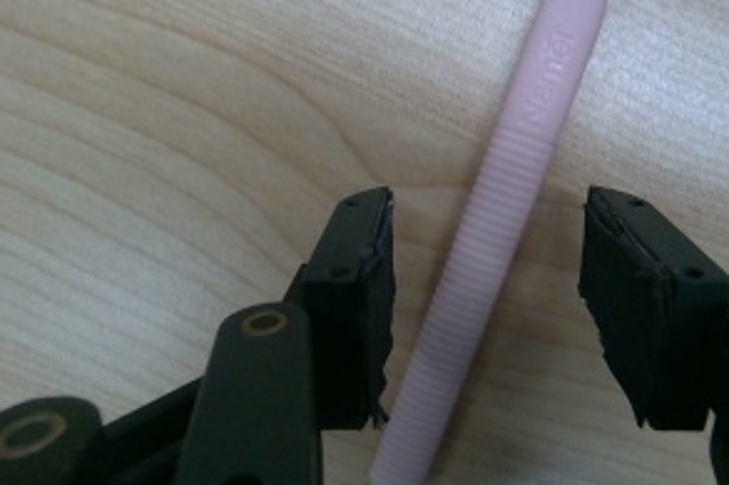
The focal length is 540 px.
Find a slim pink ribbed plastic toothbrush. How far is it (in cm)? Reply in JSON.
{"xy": [558, 46], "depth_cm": 11.3}
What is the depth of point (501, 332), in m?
0.122
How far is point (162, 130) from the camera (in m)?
0.124
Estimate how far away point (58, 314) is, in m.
0.130
